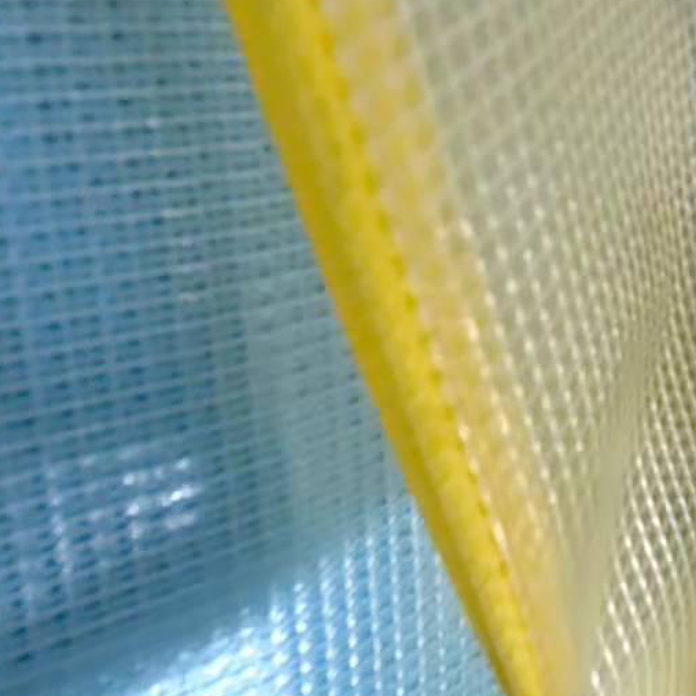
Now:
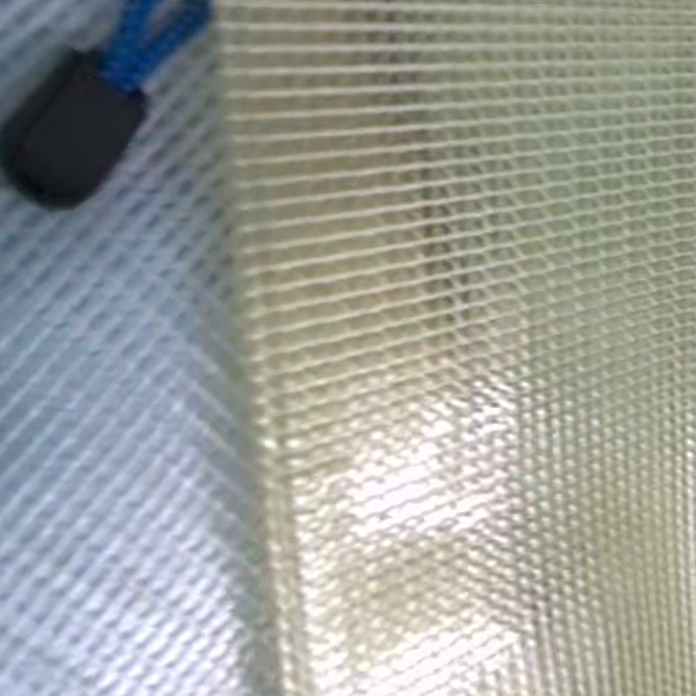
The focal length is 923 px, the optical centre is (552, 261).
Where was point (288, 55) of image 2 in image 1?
out of view
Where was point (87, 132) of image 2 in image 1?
out of view
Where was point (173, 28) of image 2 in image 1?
out of view
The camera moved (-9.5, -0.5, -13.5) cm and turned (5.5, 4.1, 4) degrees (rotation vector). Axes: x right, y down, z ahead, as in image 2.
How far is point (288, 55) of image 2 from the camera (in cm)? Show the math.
Same point in image 1: out of view, so can't triangulate
Depth by eye ≈ 13.7 cm
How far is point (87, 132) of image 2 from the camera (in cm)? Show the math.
Same point in image 1: out of view, so can't triangulate
Depth by eye ≈ 11.7 cm
